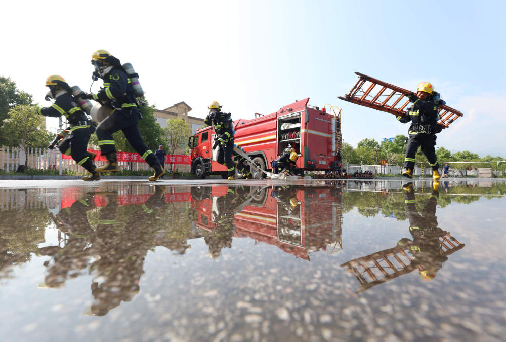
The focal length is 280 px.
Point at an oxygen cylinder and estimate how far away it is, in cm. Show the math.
Position in the image: (133, 79)
Opposite edges: (126, 63), (141, 97)
Size in the image = √((141 - 126)² + (97 - 63)²) = 37 px
Physical size ≈ 47.9 cm
Distance from the camera = focal length · physical size / size in the image = 280 · 47.9 / 37 = 362.5 cm
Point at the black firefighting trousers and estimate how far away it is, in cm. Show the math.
Position in the image: (127, 129)
Opposite edges: (104, 118), (159, 162)
Size in the image = √((159 - 104)² + (162 - 118)²) = 70 px
Physical size ≈ 90.2 cm
Distance from the camera = focal length · physical size / size in the image = 280 · 90.2 / 70 = 360.8 cm
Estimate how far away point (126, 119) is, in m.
3.668
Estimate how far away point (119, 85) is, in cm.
349.1
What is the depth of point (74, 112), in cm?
383.1
